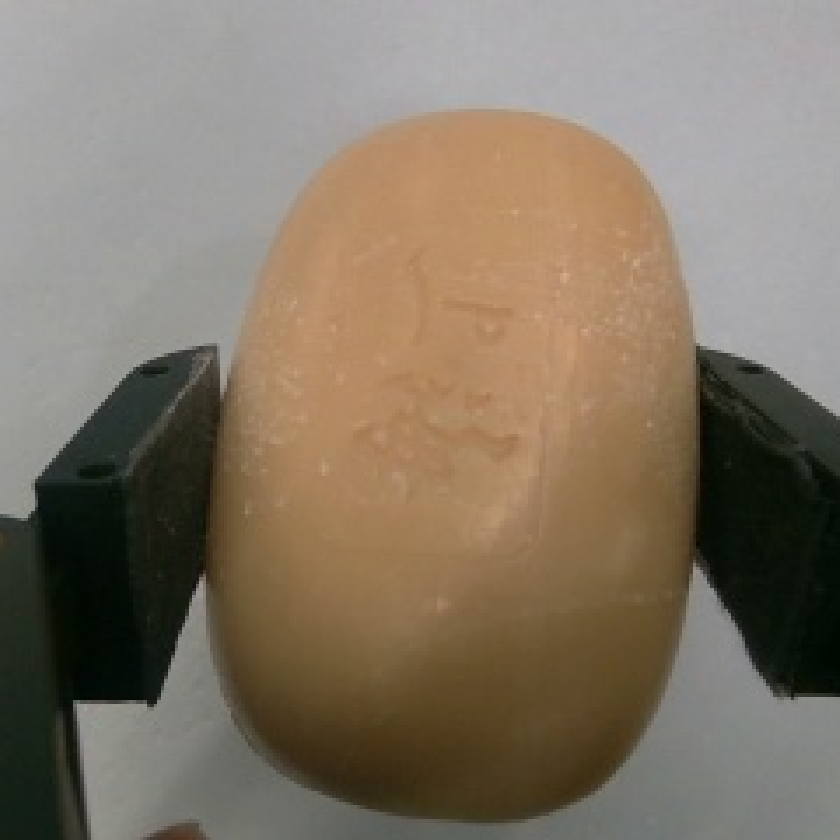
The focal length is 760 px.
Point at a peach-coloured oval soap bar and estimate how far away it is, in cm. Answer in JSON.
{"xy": [460, 463], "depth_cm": 7.5}
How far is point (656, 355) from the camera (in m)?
0.08
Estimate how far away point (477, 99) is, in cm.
16.0
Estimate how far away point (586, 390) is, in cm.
7.8
